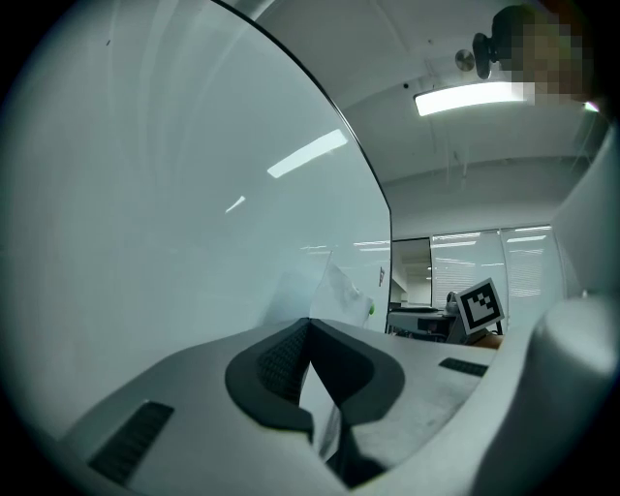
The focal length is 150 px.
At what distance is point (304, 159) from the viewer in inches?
6.29

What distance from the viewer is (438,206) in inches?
75.97

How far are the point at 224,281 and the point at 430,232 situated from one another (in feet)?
9.005

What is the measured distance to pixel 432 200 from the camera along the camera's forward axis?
2014 mm

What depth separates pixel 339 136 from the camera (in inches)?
9.79

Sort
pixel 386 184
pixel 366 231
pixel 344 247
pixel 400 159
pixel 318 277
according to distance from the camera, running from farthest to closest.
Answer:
pixel 386 184
pixel 400 159
pixel 366 231
pixel 344 247
pixel 318 277

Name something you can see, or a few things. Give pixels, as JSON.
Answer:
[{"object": "paper", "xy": [344, 290]}]

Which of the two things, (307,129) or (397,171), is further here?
(397,171)

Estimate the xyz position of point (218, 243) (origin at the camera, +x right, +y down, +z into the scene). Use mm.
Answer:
(-60, -3, 87)

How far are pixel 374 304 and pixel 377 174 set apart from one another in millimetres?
2844

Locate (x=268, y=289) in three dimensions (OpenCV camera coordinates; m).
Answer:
(-0.033, 0.034, 0.115)

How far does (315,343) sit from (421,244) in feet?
9.113

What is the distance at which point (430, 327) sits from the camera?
180 millimetres

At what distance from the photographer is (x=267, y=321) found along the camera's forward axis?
0.365 feet

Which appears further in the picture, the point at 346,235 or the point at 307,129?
the point at 346,235

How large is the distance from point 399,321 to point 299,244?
23.1 cm

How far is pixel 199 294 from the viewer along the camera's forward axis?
0.247ft

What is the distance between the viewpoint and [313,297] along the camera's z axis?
15.6cm
